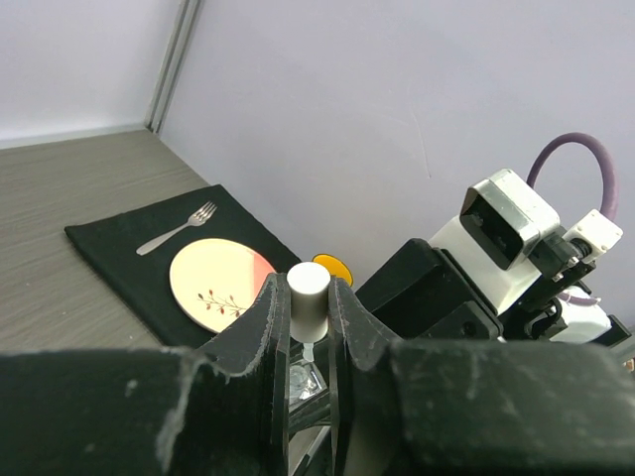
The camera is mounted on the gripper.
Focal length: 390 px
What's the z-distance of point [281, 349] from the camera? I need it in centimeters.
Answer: approximately 8.7 centimeters
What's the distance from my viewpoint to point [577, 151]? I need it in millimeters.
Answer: approximately 593 millimeters
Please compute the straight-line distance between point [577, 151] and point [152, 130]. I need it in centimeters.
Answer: approximately 88.3 centimeters
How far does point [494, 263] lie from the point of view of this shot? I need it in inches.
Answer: approximately 8.5 inches
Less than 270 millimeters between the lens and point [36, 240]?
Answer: no
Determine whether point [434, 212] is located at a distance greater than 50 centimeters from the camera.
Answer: yes
